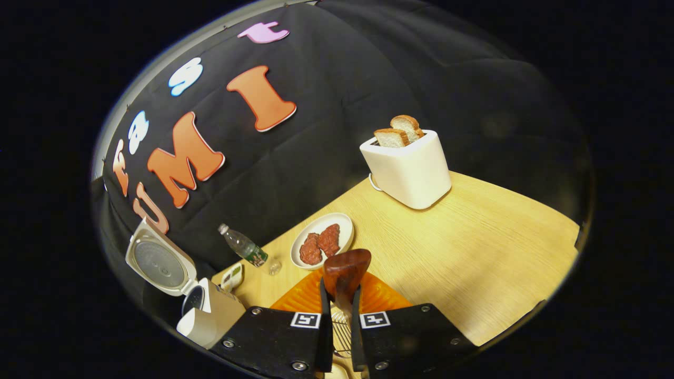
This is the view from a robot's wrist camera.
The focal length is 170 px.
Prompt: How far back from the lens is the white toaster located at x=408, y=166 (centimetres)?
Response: ~27.3 centimetres.

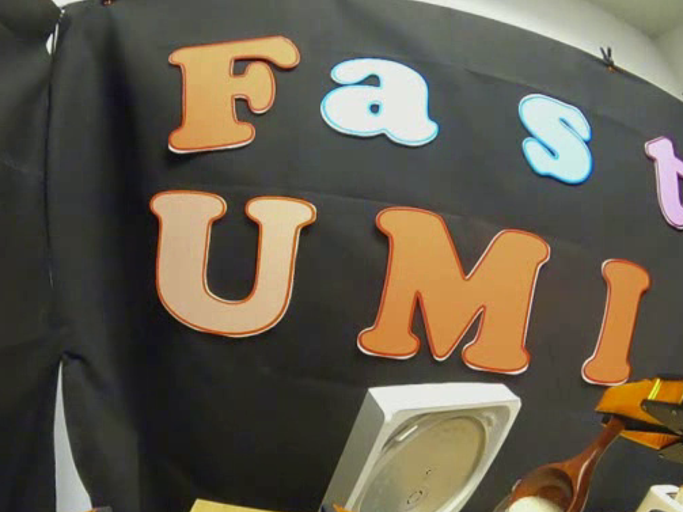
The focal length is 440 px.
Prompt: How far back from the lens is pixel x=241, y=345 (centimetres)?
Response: ~78.7 centimetres.

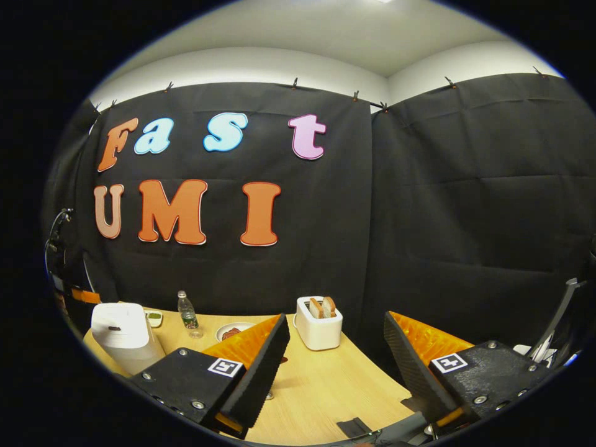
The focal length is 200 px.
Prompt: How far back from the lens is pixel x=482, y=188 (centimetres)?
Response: ~46.8 centimetres.

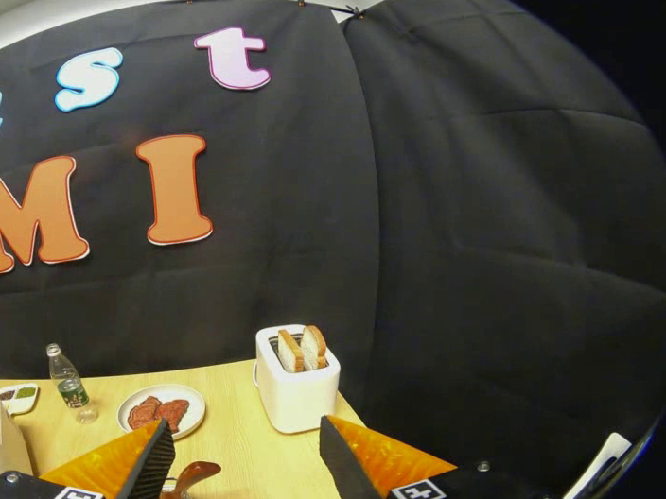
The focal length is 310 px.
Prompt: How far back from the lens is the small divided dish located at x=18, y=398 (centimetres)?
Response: ~36.0 centimetres.

